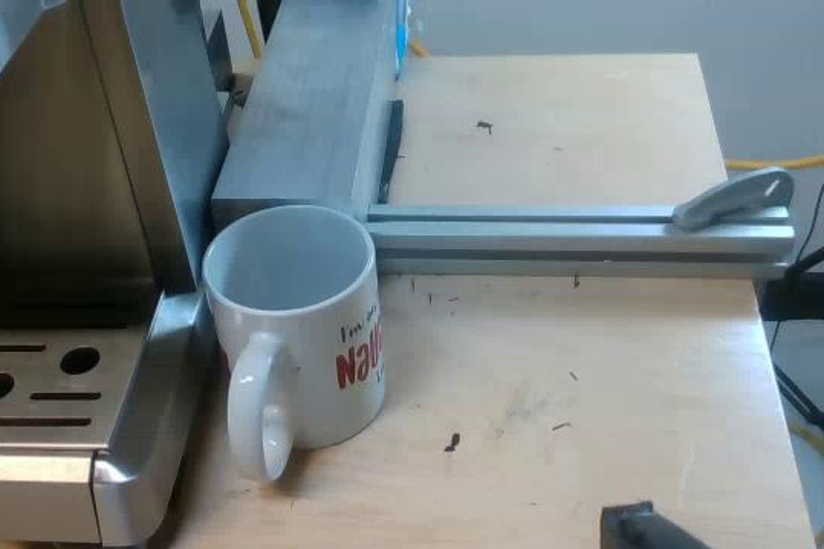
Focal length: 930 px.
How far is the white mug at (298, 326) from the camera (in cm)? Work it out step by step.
Physical size ≈ 12.0 cm
Opposite edges: (280, 206), (317, 446)
Apparent size = √((317 − 280)² + (446 − 206)²) = 243 px
Distance = focal length × physical size ÷ apparent size = 930 × 12.0 ÷ 243 = 45.9 cm
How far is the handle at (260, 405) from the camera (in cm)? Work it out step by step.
Physical size ≈ 6.8 cm
Opposite edges: (260, 332), (260, 480)
Apparent size = 480 − 332 = 148 px
Distance = focal length × physical size ÷ apparent size = 930 × 6.8 ÷ 148 = 42.7 cm
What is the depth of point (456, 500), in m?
0.443
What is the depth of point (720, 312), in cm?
51.6
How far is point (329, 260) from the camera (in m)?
0.464
